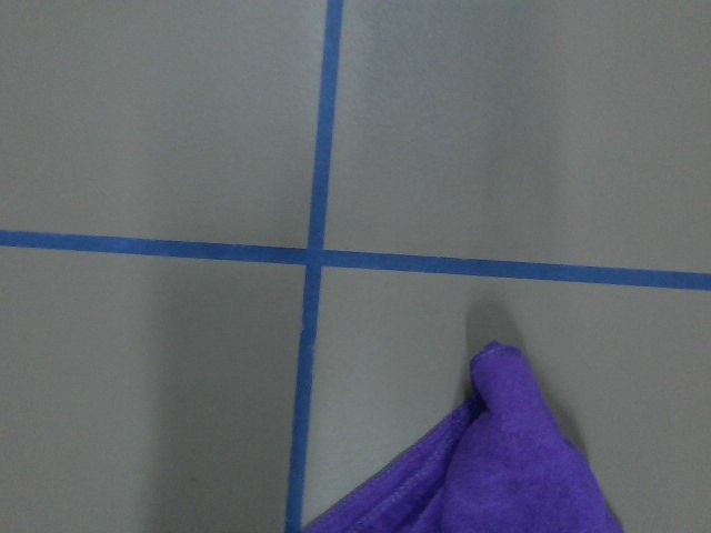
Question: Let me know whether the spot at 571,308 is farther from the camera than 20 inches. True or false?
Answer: false

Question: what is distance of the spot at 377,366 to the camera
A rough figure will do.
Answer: 12 inches

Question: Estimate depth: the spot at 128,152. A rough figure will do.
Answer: 12 inches

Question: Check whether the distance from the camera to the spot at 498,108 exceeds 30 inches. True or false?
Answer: false

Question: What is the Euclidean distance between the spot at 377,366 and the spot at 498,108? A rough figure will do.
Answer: 7 inches

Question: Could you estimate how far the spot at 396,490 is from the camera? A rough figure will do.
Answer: 12 inches

